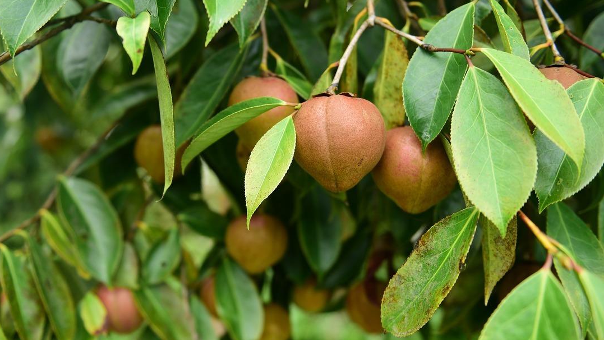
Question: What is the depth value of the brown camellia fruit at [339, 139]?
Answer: Its depth is about 15.9 inches.

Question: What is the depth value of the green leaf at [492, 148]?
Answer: Its depth is about 14.8 inches.

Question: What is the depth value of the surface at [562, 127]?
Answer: Its depth is about 14.2 inches.

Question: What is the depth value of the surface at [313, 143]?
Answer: Its depth is about 16.1 inches.

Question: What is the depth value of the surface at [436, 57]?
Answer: Its depth is about 16.6 inches.

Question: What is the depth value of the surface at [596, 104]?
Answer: Its depth is about 15.8 inches.

